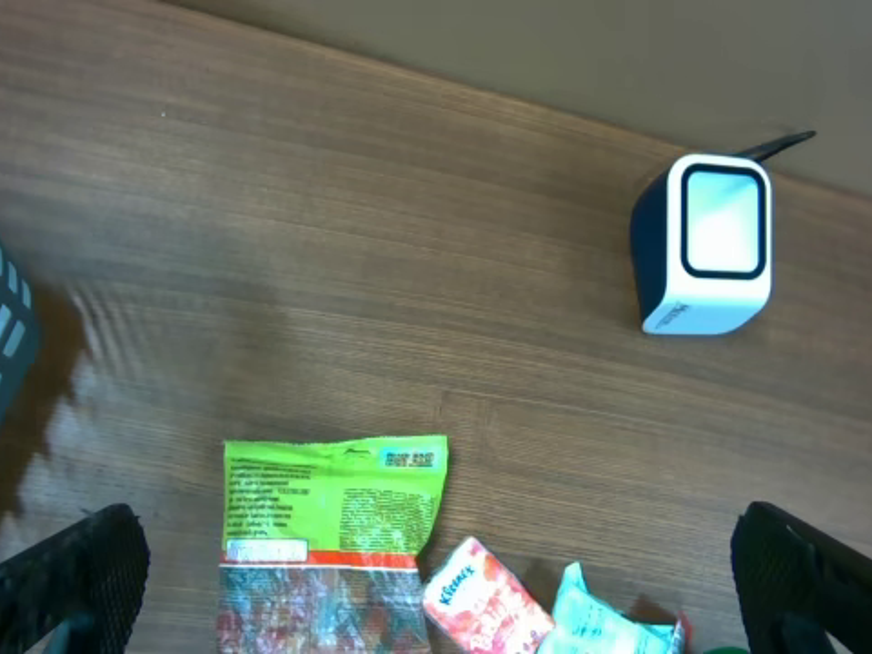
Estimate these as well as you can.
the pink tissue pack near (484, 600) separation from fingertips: 11.6 inches
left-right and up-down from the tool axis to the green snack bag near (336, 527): 2.5 inches to the left / 7.7 inches down
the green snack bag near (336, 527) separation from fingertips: 11.2 inches
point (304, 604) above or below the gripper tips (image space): below
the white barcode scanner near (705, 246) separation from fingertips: 15.7 inches
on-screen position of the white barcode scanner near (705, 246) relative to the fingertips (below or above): above
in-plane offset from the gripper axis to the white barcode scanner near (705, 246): 7.6 inches to the right / 2.5 inches down
